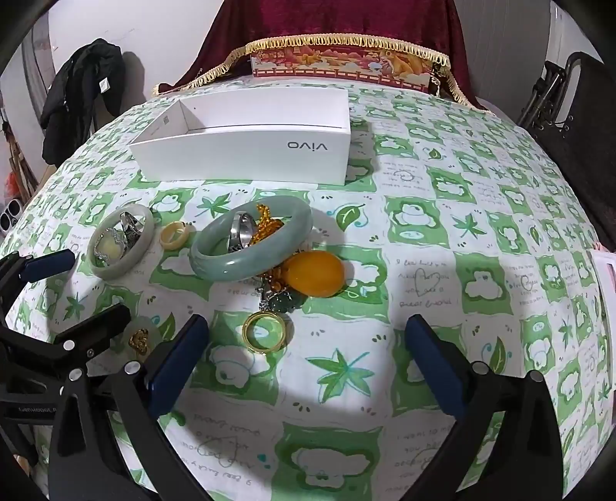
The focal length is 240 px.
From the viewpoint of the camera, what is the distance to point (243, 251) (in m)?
0.097

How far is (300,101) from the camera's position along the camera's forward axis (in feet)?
0.653

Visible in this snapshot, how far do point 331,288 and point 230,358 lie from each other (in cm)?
6.0

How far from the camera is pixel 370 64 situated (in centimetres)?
36.1

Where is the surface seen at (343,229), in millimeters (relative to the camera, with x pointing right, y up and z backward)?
(24, 14, -146)

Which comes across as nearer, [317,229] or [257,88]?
[317,229]

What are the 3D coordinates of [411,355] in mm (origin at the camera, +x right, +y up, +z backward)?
(51, -50, -98)

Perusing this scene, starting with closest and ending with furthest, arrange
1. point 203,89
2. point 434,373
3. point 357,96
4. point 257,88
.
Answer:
point 434,373, point 257,88, point 357,96, point 203,89

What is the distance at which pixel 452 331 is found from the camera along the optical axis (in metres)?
0.104

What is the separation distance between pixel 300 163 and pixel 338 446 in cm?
16.8

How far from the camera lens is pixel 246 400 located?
8.8 centimetres

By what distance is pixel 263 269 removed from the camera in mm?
99

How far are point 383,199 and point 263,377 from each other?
0.453ft

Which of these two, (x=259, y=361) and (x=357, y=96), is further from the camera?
(x=357, y=96)

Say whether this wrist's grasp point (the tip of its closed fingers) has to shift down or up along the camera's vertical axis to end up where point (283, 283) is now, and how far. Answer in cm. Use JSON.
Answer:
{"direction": "up", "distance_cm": 2.1}

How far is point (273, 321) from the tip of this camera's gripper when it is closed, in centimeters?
2.4

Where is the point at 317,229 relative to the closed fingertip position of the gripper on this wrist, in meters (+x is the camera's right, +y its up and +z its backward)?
(0.006, 0.051, -0.017)

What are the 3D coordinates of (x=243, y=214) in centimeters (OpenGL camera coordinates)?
(-3.4, 2.0, -12.4)

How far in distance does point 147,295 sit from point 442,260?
7.18 inches

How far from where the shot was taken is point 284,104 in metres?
0.203

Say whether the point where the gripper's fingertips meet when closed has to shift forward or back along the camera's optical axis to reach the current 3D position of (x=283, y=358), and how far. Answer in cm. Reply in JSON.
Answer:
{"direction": "back", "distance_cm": 2.8}

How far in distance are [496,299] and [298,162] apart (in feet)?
0.534

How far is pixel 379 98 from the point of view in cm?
29.4

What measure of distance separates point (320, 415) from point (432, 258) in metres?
0.108

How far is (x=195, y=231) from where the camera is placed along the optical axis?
147 millimetres

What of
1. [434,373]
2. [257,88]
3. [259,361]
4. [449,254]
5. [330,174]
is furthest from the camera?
[257,88]
